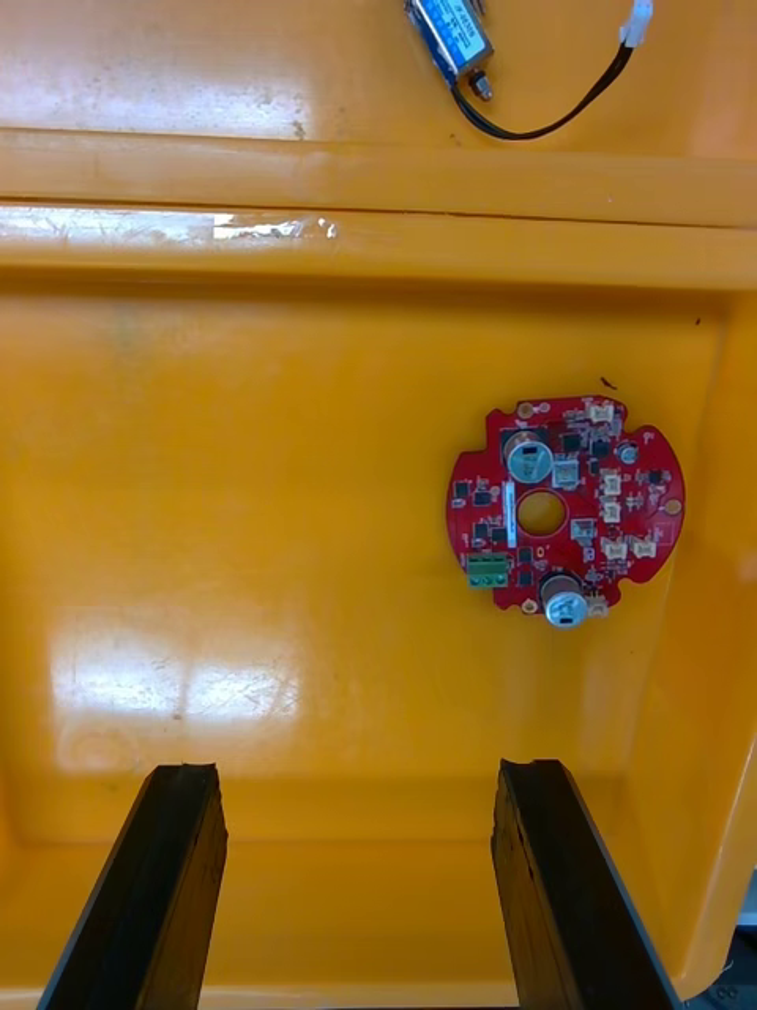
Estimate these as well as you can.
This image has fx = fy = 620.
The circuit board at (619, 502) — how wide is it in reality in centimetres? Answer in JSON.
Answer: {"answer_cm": 9.1}
